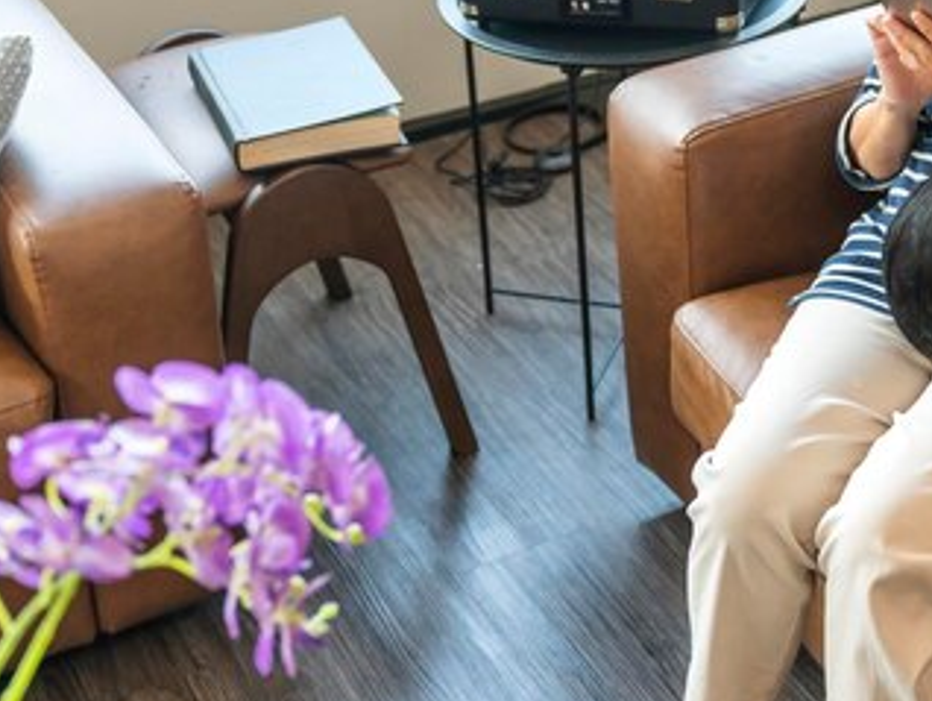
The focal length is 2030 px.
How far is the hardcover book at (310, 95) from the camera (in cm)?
245.3
